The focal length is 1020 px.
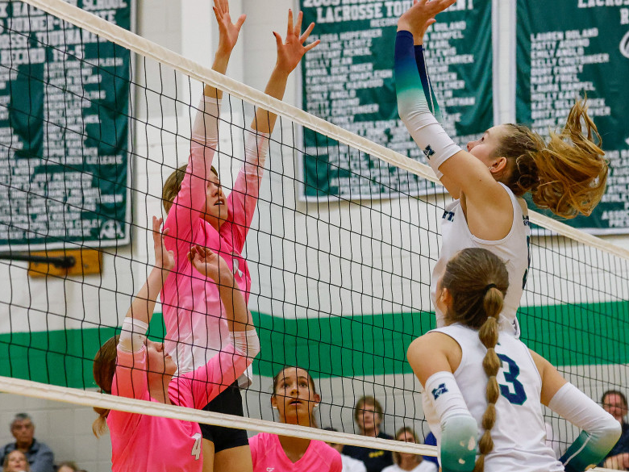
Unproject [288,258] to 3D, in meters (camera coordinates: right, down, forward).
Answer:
(-0.27, 0.24, 10.75)

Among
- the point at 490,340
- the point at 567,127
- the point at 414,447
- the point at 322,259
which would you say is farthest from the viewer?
the point at 322,259

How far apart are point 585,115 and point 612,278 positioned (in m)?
6.53

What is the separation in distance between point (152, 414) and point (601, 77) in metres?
8.33

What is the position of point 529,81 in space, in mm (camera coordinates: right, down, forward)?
(2381, -1716, 11250)

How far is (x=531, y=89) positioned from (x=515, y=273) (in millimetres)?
7940

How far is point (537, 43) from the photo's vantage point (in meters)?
11.3

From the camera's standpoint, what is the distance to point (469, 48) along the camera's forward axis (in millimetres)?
11407

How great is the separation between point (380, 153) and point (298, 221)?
5977 millimetres

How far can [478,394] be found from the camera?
3.14 m

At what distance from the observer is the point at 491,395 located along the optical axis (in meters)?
3.10

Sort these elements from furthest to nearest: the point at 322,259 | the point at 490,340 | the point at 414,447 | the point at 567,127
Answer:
1. the point at 322,259
2. the point at 414,447
3. the point at 567,127
4. the point at 490,340

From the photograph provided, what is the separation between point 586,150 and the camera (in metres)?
3.96

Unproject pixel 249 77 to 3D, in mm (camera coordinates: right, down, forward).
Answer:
(-767, -1880, 12114)

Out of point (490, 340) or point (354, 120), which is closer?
point (490, 340)

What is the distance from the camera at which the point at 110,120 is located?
12.0 meters

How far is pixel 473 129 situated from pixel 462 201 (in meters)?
7.66

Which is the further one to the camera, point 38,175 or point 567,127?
point 38,175

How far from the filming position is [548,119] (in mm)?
11123

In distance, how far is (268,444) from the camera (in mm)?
5577

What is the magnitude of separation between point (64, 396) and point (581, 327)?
296 inches

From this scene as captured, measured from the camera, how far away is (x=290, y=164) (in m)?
11.4

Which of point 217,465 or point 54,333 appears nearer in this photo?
point 217,465
